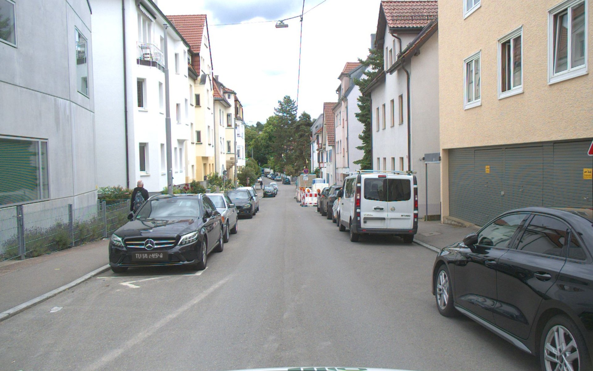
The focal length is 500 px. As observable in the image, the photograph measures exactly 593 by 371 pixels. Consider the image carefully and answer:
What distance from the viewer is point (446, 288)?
646 centimetres

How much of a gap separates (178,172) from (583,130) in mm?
28216

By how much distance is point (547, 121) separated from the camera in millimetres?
11150

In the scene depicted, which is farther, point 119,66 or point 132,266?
point 119,66

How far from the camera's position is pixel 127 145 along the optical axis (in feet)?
80.9

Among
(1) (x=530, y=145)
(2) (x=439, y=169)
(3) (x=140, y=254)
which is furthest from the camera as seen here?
(2) (x=439, y=169)

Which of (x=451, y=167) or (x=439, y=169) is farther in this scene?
(x=439, y=169)

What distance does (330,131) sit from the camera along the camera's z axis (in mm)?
63362

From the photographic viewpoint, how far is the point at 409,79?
22481 mm

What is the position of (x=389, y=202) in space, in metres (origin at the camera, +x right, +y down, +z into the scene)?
(2.52, 0.56, 14.18)

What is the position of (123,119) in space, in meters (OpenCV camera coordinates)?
(-8.78, -2.95, 24.60)

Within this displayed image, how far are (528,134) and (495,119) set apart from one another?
74.9 inches

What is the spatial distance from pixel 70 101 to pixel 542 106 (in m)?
13.7

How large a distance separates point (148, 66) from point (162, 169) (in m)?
5.31

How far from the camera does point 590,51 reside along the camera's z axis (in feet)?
31.1

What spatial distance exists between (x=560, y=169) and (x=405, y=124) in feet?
42.0

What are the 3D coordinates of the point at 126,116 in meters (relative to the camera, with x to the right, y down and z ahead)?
(-8.63, -3.10, 24.61)

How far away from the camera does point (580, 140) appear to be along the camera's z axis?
10.3m

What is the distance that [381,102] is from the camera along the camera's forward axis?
29.2 metres

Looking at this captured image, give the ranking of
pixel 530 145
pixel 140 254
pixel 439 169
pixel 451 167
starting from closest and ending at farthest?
pixel 140 254 → pixel 530 145 → pixel 451 167 → pixel 439 169

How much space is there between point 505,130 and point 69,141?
42.9 feet

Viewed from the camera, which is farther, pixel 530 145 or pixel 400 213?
pixel 400 213

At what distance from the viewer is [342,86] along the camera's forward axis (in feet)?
163
